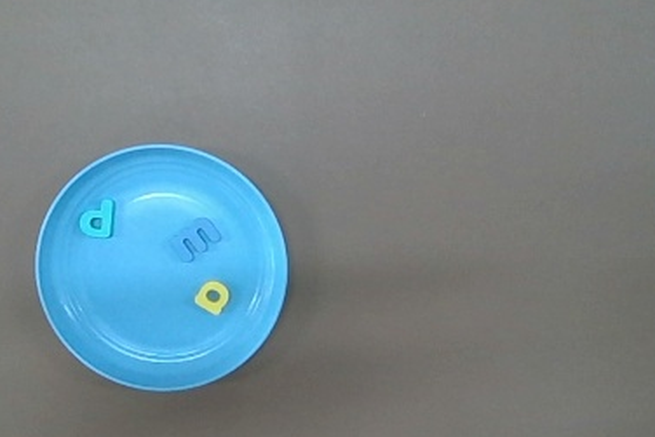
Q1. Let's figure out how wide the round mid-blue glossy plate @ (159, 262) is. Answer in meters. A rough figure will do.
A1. 0.20 meters

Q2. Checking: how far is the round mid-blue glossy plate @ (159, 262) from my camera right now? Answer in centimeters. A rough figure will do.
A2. 55 centimeters

